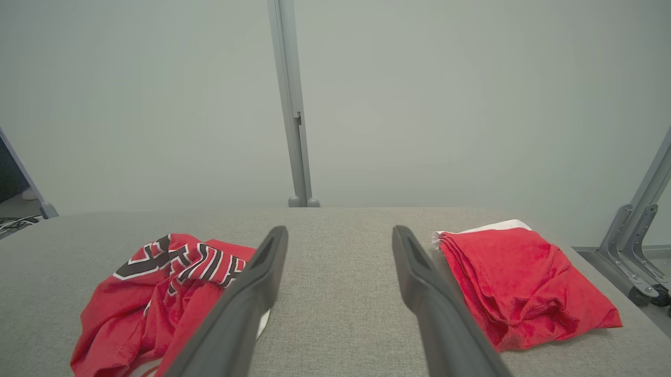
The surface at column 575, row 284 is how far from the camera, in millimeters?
Roughly 266mm.

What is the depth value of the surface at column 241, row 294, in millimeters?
Estimated at 73mm.

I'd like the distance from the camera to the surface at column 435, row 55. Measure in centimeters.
It's roughly 60.8cm from the lens.

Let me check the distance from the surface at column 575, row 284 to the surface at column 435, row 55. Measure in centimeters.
~56.4cm

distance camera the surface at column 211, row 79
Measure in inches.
It's 27.3in away.

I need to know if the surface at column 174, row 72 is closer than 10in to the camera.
No.

